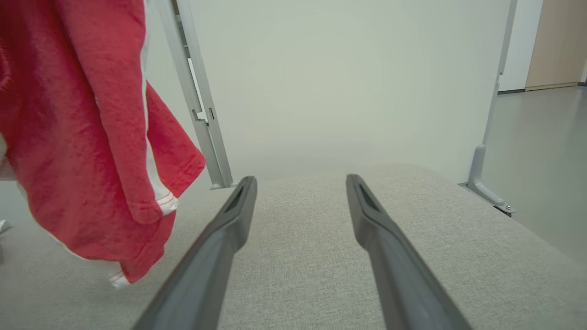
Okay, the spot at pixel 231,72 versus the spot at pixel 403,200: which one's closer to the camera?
The spot at pixel 403,200
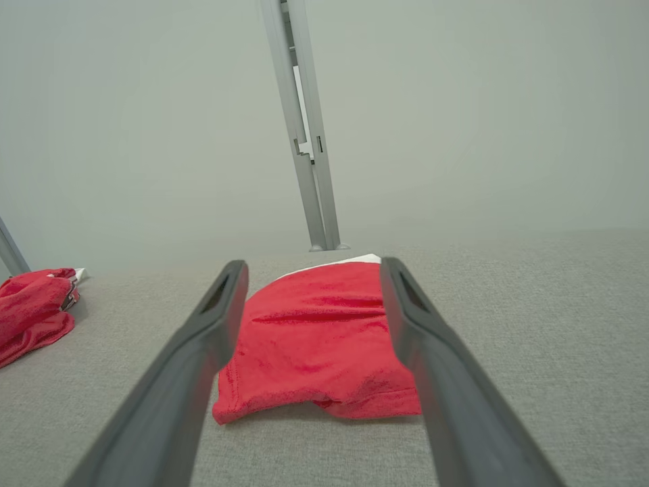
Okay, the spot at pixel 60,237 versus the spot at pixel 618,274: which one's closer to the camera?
The spot at pixel 618,274
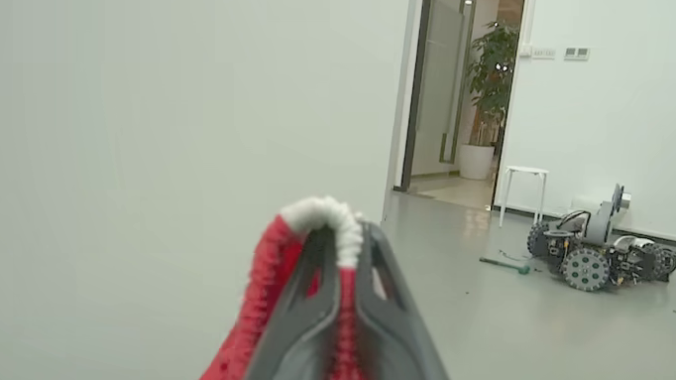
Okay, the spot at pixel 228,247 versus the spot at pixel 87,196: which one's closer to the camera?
The spot at pixel 87,196
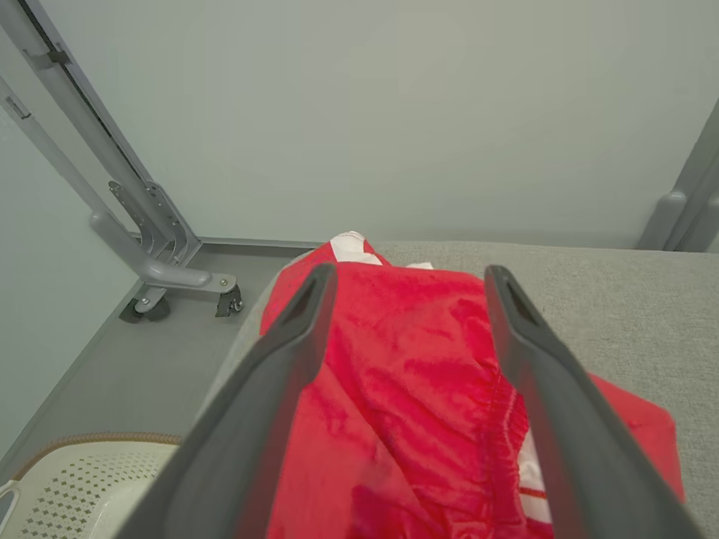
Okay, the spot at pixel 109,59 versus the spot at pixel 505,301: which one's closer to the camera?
The spot at pixel 505,301
